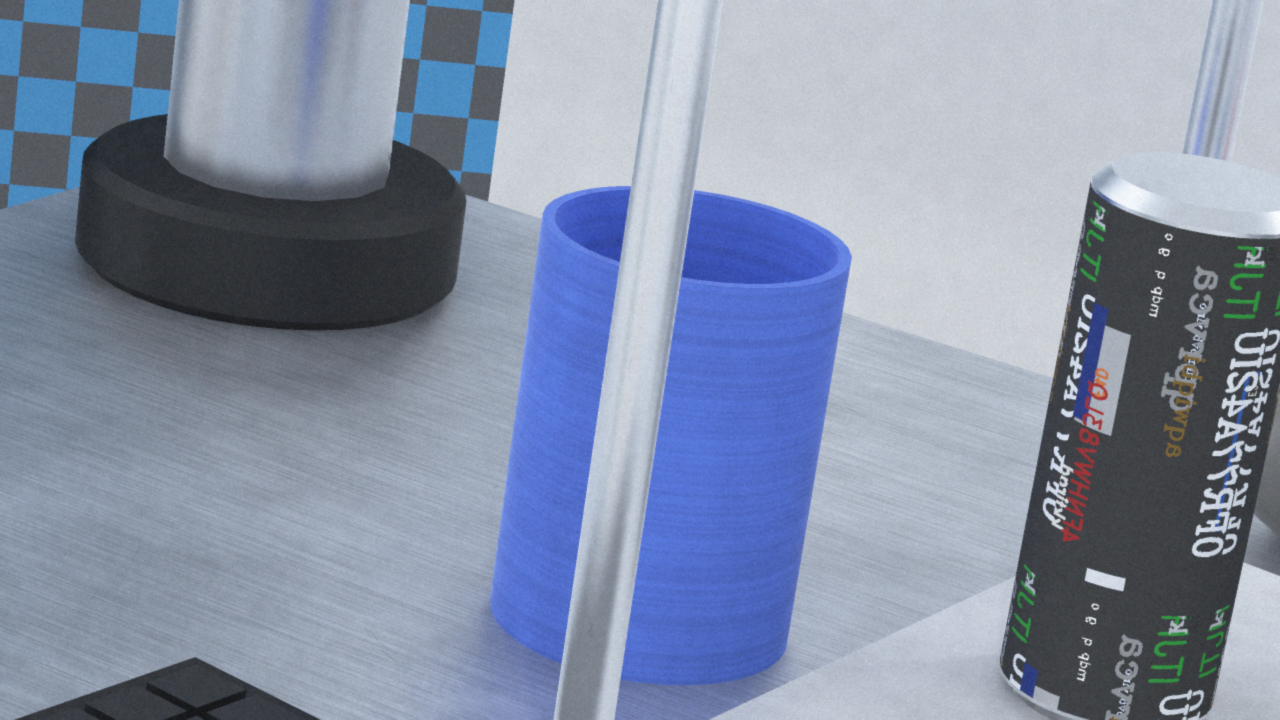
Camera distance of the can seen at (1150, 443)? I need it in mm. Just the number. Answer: 823
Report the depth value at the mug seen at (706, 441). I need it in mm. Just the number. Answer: 861
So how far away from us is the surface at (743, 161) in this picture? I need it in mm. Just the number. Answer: 1402
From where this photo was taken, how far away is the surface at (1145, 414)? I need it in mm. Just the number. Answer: 821
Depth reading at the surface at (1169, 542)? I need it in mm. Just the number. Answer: 831
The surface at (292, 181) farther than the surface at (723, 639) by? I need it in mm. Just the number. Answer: 213
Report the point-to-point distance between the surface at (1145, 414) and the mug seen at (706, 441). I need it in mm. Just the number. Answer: 109
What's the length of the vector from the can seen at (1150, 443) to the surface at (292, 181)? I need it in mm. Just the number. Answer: 363
